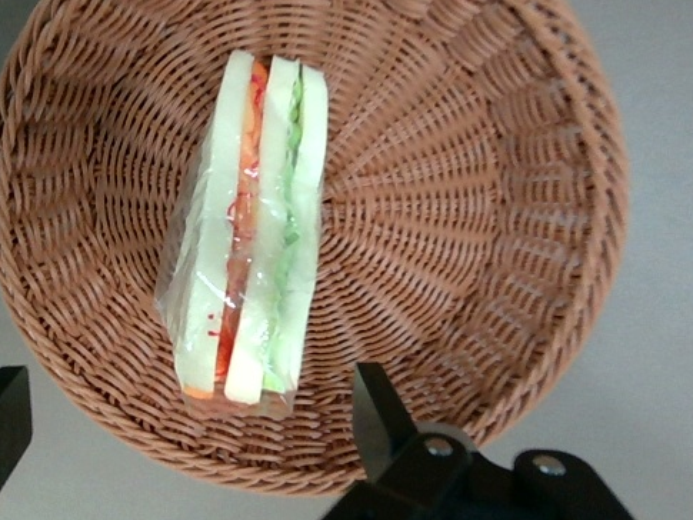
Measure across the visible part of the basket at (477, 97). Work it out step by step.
Physical size ≈ 28.6 cm
Edge pixels: (0, 284), (602, 78)
Apparent size = √((602 - 0)² + (284 - 78)²) = 636 px
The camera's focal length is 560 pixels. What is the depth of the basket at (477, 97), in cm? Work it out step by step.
Distance from the camera = focal length × physical size / apparent size = 560 × 28.6 / 636 = 25.2 cm
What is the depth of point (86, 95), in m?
0.273
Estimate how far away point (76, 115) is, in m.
0.276
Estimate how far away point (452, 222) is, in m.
0.284
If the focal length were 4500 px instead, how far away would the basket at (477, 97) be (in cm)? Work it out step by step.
Distance from the camera = focal length × physical size / apparent size = 4500 × 28.6 / 636 = 202.4 cm
